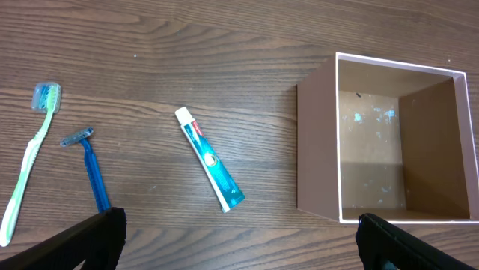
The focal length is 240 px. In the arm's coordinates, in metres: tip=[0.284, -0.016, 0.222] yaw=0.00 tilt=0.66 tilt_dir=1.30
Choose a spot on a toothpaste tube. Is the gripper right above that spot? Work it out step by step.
Toothpaste tube: pixel (230, 195)
Going straight down, the gripper lands at: (201, 191)
Offset right in the image ≈ 0.036 m
Offset up in the image ≈ -0.004 m
Image right, in the arm's axes = (cos(yaw), sin(yaw)) = (cos(0.00), sin(0.00)) = (1.000, 0.000)
Image up, in the arm's axes = (-sin(yaw), cos(yaw)) = (0.000, 1.000)
Move = offset right · image right + offset up · image up = 0.036 · (1.000, 0.000) + (-0.004) · (0.000, 1.000) = (0.036, -0.004) m
Goal = tip + move = (0.284, -0.016) + (0.036, -0.004) = (0.320, -0.020) m
Length of the move = √(0.036² + (-0.004)²) = 0.036 m
Lined up (within 0.02 m)? 0.036 ≥ 0.02, so no
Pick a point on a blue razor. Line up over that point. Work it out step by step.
Blue razor: pixel (78, 137)
Going straight down, the gripper lands at: (201, 191)
Offset right in the image ≈ -0.146 m
Offset up in the image ≈ 0.061 m
Image right, in the arm's axes = (cos(yaw), sin(yaw)) = (cos(0.00), sin(0.00)) = (1.000, 0.000)
Image up, in the arm's axes = (-sin(yaw), cos(yaw)) = (0.000, 1.000)
Move = offset right · image right + offset up · image up = -0.146 · (1.000, 0.000) + 0.061 · (0.000, 1.000) = (-0.146, 0.061) m
Goal = tip + move = (0.284, -0.016) + (-0.146, 0.061) = (0.138, 0.045) m
Length of the move = √((-0.146)² + 0.061²) = 0.158 m
Already lined up (within 0.02 m)? 0.158 ≥ 0.02, so no
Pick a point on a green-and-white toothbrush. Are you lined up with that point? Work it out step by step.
Green-and-white toothbrush: pixel (47, 94)
Going straight down, the gripper lands at: (201, 191)
Offset right in the image ≈ -0.186 m
Offset up in the image ≈ 0.111 m
Image right, in the arm's axes = (cos(yaw), sin(yaw)) = (cos(0.00), sin(0.00)) = (1.000, 0.000)
Image up, in the arm's axes = (-sin(yaw), cos(yaw)) = (0.000, 1.000)
Move = offset right · image right + offset up · image up = -0.186 · (1.000, 0.000) + 0.111 · (0.000, 1.000) = (-0.186, 0.111) m
Goal = tip + move = (0.284, -0.016) + (-0.186, 0.111) = (0.098, 0.095) m
Length of the move = √((-0.186)² + 0.111²) = 0.217 m
Lined up (within 0.02 m)? 0.217 ≥ 0.02, so no
